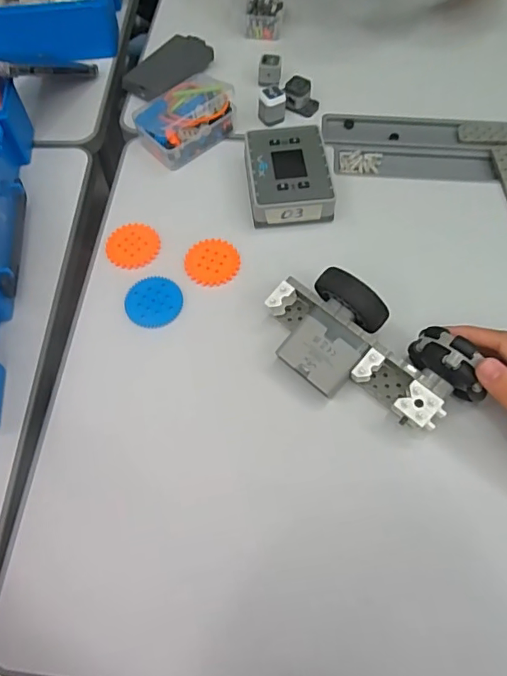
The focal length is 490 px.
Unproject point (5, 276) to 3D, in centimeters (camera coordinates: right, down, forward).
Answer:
(-21.0, -5.2, 40.1)

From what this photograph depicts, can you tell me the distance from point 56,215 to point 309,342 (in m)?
0.282

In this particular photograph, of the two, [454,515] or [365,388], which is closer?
[454,515]

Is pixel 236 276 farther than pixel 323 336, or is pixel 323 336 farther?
pixel 236 276

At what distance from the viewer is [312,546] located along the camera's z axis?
0.355 m

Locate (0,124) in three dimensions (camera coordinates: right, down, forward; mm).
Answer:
(-241, -203, 450)

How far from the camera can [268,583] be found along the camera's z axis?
345 mm

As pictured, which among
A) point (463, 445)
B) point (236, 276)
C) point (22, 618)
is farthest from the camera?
point (236, 276)

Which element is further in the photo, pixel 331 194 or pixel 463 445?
pixel 331 194

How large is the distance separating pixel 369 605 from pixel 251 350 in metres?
0.202

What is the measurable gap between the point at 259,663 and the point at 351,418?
0.179 meters

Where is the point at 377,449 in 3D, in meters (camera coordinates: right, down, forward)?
(0.093, 0.084, 0.377)

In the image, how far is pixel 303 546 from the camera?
354 mm

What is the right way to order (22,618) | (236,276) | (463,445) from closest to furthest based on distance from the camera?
(22,618), (463,445), (236,276)

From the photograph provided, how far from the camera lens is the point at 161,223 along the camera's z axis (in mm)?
472

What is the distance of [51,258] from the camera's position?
0.452 meters

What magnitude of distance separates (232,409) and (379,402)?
0.379 ft

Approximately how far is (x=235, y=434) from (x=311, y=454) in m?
0.059

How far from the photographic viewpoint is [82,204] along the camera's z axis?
484mm

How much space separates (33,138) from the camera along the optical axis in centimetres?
52.3

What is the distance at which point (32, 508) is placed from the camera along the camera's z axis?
0.357 metres

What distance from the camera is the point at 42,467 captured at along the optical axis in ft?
1.213

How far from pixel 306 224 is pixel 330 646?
344 millimetres
